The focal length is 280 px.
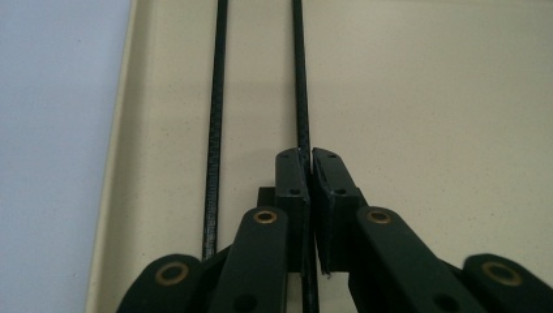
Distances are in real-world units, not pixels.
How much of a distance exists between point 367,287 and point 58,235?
0.331 ft

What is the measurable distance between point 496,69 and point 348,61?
0.103 metres

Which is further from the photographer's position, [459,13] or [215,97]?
[459,13]

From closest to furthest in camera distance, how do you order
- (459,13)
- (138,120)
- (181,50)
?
(138,120), (181,50), (459,13)

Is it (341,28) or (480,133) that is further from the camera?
(341,28)

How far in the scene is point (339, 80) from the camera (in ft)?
0.505

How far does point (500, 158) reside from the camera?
5.71 inches

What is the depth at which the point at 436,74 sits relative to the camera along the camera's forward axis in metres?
0.169

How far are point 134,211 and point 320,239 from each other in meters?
0.069

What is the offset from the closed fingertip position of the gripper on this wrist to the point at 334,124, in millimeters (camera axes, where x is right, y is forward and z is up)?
(19, 24, 23)

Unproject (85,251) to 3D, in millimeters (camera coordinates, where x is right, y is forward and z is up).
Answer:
(-65, 95, -32)

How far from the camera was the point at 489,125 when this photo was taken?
0.510 ft

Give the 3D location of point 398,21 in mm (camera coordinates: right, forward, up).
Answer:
(83, 192, 92)

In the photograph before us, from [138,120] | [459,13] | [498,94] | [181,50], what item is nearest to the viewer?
[138,120]

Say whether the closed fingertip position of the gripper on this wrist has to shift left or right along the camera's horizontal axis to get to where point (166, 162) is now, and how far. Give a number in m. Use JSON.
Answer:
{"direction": "left", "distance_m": 0.054}

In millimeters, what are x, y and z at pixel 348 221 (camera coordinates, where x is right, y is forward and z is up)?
(19, 73, -17)

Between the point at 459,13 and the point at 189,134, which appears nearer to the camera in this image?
the point at 189,134

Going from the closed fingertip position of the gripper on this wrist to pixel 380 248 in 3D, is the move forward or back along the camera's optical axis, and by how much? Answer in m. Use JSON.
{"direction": "back", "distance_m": 0.056}

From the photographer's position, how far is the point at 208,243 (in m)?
0.099

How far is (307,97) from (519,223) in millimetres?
114

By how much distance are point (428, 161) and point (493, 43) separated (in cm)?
12.9

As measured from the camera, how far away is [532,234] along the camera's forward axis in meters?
0.126

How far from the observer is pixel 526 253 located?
121mm

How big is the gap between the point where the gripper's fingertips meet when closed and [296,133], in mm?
25

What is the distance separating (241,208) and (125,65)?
7.8cm

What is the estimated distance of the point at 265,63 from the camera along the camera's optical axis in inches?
5.95

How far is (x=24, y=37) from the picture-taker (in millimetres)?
138
